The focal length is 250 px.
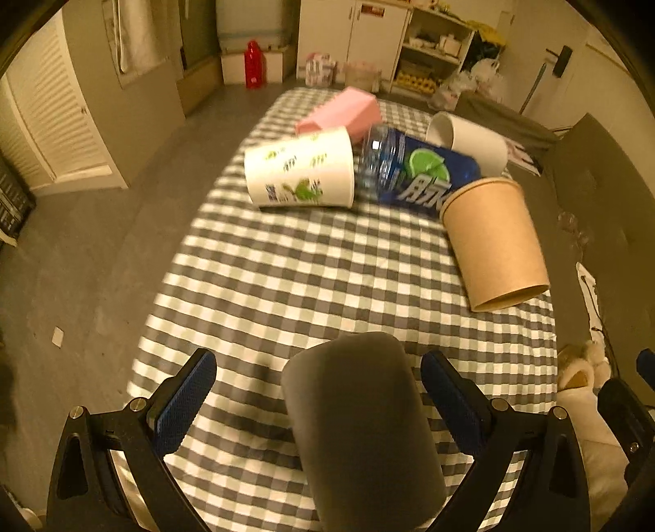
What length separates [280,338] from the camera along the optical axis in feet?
0.554

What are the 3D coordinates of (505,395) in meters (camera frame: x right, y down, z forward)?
(0.161, 0.099, 0.155)

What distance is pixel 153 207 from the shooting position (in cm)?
84.1

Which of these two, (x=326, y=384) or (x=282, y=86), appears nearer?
(x=326, y=384)

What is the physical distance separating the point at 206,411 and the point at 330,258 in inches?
5.78

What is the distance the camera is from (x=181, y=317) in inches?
6.57

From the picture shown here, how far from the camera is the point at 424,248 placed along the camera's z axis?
21.2 centimetres

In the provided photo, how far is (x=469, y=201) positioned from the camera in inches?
6.38

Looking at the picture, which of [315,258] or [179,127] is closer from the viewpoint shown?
[315,258]

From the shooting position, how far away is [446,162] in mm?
181

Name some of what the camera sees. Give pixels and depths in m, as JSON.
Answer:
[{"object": "white printed cup", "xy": [300, 173], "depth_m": 0.173}, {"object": "checked table", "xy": [310, 287], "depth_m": 0.187}, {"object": "grey cup", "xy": [360, 429], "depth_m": 0.090}, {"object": "pink box", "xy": [340, 115], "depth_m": 0.218}, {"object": "brown paper cup", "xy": [496, 241], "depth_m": 0.146}, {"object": "blue bottle", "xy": [414, 171], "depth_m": 0.184}]

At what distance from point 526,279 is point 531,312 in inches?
4.31

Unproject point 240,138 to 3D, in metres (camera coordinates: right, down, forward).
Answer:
(-0.385, -0.695, 1.055)

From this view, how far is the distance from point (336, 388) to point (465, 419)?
0.055m

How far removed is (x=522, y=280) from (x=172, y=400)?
203mm

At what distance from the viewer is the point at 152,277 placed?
72.3 centimetres

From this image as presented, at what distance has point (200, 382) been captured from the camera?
9.0 cm

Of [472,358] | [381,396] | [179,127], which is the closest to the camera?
[381,396]
